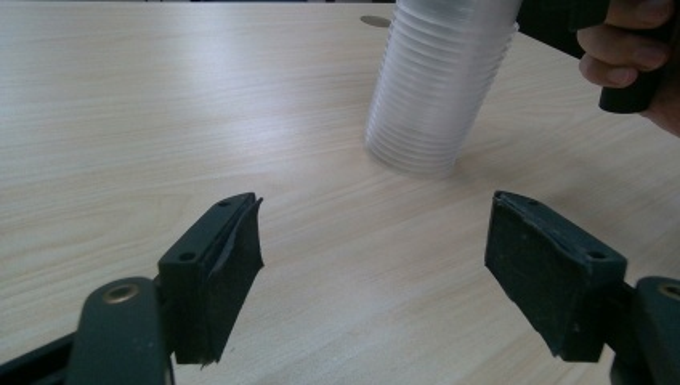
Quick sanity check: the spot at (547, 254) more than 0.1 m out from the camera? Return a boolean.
false
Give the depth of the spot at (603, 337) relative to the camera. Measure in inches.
The depth is 2.7 in.
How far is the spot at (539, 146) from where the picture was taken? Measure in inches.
Its depth is about 11.6 in.
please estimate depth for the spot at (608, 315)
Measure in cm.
Its depth is about 6.7 cm.
